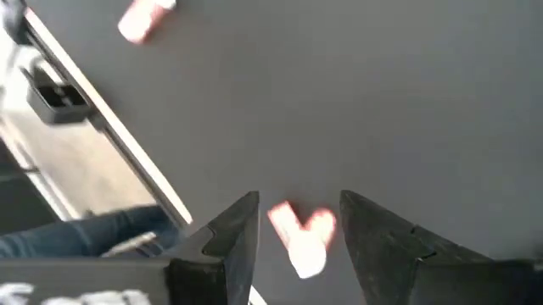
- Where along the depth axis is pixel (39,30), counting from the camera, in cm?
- Around 35.3 cm
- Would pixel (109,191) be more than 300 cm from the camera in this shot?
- No
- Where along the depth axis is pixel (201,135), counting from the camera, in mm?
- Around 292 mm
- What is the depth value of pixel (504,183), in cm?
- Around 19.9 cm
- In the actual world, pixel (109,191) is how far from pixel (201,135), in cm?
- Around 169.7 cm
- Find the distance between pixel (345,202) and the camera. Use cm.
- Around 9.9 cm
